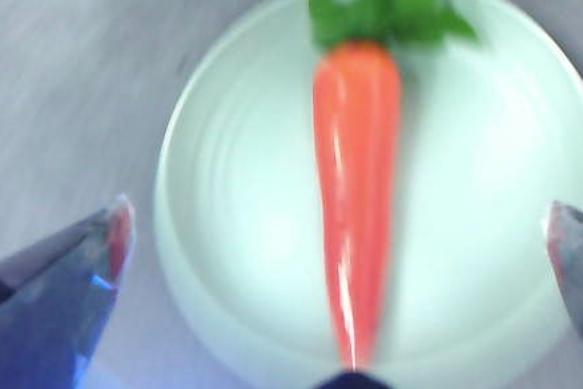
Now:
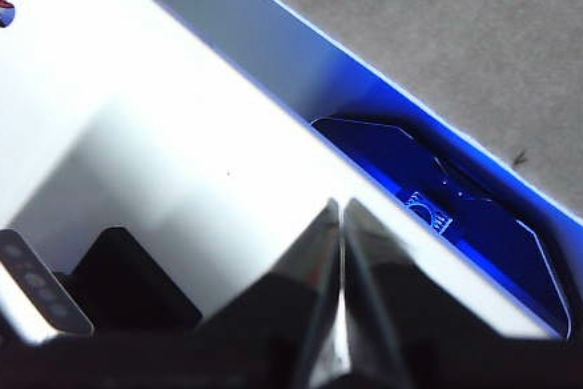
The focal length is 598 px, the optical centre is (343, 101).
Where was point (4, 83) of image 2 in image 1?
out of view
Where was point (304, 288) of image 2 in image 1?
on the gripper
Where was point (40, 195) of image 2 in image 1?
out of view
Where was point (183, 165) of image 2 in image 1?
out of view
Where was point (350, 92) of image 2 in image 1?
hidden
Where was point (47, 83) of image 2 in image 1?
out of view
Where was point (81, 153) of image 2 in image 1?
out of view
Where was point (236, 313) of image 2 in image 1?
on the gripper
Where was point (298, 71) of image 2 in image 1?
hidden
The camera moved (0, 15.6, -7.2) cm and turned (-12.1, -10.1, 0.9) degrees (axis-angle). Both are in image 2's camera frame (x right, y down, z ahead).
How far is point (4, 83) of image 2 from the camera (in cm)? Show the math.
Match in image 1: out of view, so can't triangulate
Depth by eye ≈ 45.2 cm
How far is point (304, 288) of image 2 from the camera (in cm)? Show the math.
Match in image 1: it moves with the camera, so can't triangulate
Depth by eye ≈ 9.1 cm
